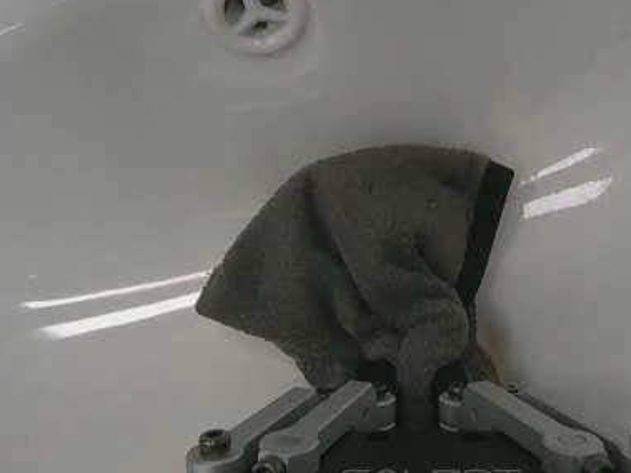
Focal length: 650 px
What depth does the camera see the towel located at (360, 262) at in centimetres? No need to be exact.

18 cm.

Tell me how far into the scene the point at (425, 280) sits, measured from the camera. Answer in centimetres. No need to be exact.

18 cm.

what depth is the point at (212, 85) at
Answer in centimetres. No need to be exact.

22 cm.

